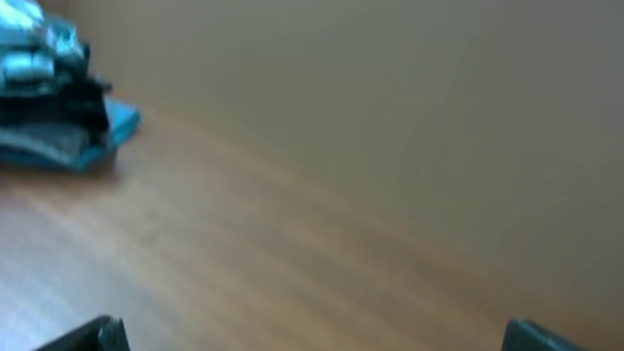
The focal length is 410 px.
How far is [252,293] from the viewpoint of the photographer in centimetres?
42.5

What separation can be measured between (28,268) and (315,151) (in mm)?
446

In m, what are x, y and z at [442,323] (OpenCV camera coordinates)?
(0.150, 0.171, 0.462)

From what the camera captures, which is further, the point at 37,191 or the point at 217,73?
the point at 217,73

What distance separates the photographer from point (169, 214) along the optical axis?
1.703ft

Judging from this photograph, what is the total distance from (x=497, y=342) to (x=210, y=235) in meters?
0.360

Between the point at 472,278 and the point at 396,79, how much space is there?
309 millimetres

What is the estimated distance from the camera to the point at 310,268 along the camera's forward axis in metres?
0.495

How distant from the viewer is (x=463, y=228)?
612mm

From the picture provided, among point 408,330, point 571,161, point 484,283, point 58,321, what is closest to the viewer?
point 58,321

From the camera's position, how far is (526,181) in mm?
556

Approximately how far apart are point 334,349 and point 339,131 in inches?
14.88

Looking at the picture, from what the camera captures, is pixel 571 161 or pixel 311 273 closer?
pixel 311 273

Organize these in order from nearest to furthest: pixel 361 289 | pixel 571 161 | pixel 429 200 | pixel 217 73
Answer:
pixel 361 289, pixel 571 161, pixel 429 200, pixel 217 73

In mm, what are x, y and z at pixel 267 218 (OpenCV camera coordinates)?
(-62, 60, 573)

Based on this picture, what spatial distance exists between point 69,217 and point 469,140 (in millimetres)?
522

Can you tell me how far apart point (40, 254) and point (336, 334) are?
0.989 feet

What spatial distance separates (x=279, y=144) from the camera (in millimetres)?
739

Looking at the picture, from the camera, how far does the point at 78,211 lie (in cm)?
47.2

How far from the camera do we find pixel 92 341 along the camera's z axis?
0.264 feet

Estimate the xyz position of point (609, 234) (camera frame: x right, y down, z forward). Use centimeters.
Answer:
(38.8, 7.7, 52.1)

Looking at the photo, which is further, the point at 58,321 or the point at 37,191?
the point at 37,191

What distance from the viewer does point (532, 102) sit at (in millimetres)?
531
